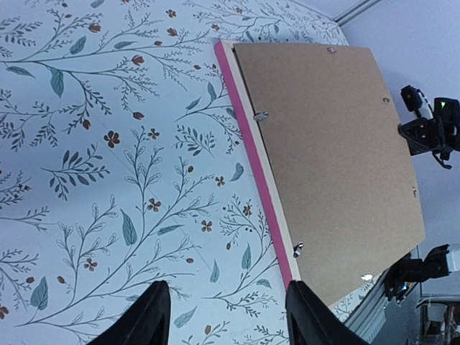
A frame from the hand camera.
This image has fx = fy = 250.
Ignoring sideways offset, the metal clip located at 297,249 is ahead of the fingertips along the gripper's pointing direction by 16.1 centimeters.
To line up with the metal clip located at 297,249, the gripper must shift right.
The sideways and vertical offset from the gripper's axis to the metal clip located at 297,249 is 8.9 centimeters to the right and 13.4 centimeters down.
